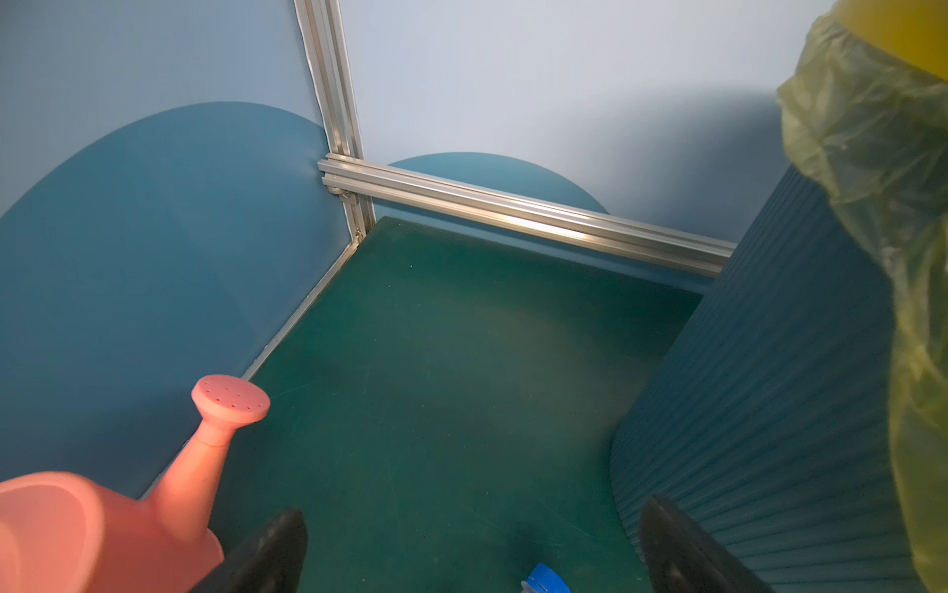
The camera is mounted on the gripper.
Is the pink watering can left or right of the gripper, and by how much? In cm, please.
Answer:
Left by 17.8cm.
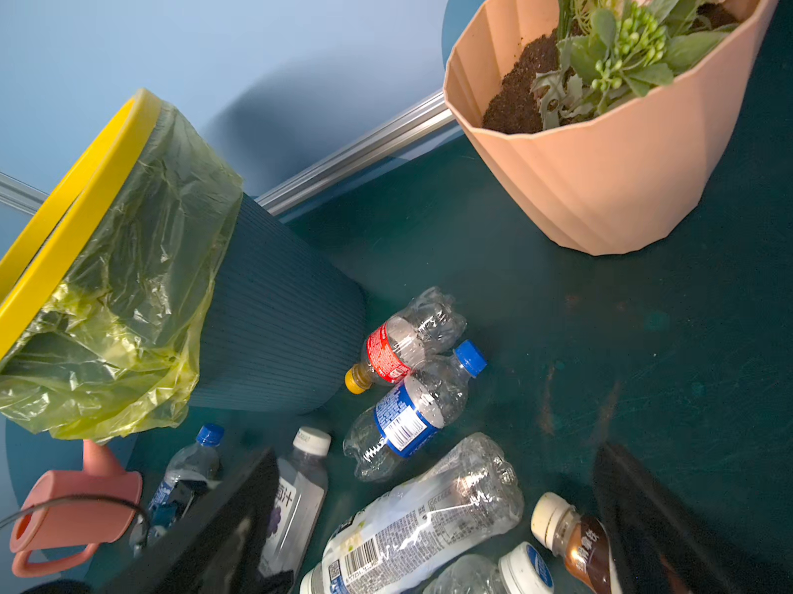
Is the brown bottle left or right of the gripper, and by how much? In cm, please.
Answer:
Right by 10.1cm.
